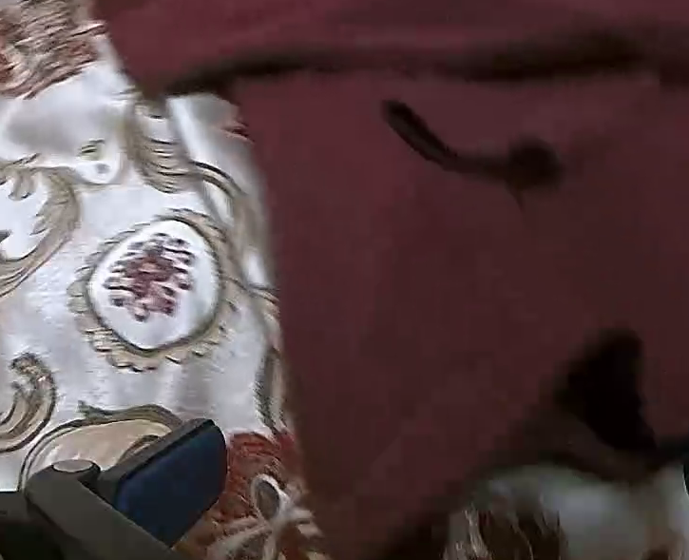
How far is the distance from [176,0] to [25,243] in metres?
0.15

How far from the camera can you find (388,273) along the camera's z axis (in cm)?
21.4

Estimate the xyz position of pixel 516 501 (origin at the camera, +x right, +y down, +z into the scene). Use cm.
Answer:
(4.1, 5.5, 16.7)

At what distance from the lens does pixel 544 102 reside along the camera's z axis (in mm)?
269

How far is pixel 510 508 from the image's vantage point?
166mm

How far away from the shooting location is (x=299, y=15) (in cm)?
32.2

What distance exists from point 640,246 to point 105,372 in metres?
0.18

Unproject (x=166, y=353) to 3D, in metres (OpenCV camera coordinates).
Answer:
(-0.061, 0.025, 0.236)

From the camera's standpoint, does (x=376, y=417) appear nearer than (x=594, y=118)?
Yes

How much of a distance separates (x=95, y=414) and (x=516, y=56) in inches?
8.46

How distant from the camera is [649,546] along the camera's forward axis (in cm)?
14.7

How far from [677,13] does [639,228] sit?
131 mm

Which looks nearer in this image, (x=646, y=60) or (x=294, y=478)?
(x=294, y=478)

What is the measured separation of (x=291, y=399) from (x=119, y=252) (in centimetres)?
11.5

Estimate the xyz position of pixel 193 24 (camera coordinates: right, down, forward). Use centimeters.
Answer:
(-7.9, -12.7, 34.0)

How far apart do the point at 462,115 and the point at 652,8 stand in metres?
0.11

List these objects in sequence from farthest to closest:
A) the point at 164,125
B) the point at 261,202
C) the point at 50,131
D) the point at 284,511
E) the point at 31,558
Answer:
the point at 50,131
the point at 164,125
the point at 261,202
the point at 284,511
the point at 31,558

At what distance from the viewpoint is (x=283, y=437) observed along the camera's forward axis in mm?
207

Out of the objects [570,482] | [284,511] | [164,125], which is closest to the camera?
[570,482]

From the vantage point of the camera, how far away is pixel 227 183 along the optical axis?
0.27m

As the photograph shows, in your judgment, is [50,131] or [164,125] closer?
[164,125]

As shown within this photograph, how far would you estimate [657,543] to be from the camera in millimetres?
146

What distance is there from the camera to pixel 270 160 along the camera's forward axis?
267 millimetres
